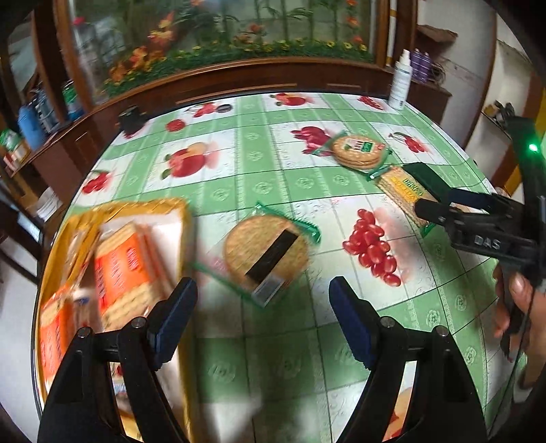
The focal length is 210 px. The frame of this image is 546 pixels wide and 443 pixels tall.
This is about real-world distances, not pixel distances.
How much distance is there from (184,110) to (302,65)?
0.845m

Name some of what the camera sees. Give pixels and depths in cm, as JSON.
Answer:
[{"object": "black strip", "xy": [266, 254], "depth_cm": 17.6}, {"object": "yellow box", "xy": [137, 206], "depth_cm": 20.2}]

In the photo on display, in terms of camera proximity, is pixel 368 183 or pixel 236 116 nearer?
pixel 368 183

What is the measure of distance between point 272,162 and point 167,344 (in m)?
0.256

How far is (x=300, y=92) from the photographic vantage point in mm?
440

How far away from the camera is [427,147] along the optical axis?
307mm

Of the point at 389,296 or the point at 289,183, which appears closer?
the point at 389,296

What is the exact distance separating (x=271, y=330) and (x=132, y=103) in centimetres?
128.0

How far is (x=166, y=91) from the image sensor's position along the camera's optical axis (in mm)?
883

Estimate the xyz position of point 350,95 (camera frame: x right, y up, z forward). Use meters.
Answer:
(0.229, 0.334, 0.441)

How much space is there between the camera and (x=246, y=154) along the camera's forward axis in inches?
11.61

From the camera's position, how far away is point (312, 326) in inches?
6.16

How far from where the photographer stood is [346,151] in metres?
0.261

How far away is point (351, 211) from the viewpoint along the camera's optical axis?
0.223 m

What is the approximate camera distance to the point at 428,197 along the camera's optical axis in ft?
0.684

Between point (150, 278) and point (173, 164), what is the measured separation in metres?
0.219

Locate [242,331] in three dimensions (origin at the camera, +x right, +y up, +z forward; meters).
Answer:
(-0.017, -0.090, 0.158)

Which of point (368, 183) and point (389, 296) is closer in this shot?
point (389, 296)
